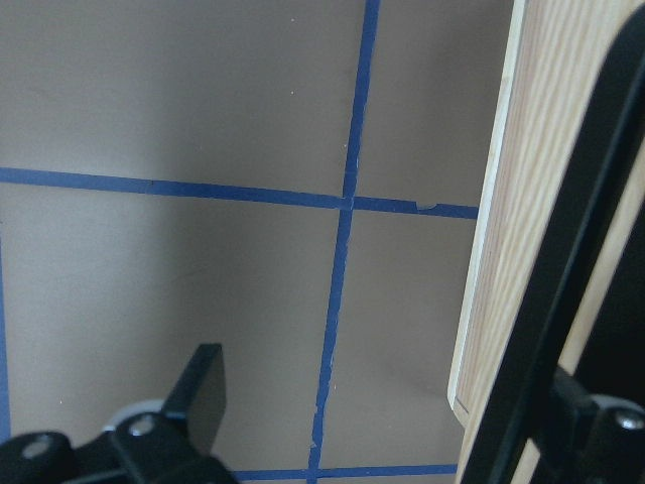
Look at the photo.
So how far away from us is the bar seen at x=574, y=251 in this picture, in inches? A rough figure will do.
4 inches.
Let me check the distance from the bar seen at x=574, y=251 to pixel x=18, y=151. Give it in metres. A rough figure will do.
roughly 0.33 metres
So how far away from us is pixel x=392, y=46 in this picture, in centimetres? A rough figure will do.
The camera is 33 centimetres from pixel x=392, y=46.
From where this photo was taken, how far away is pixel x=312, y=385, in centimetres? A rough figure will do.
38 centimetres, roughly.
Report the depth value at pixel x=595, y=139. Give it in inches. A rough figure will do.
Depth: 4 inches.
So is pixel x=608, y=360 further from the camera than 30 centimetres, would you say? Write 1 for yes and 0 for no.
0
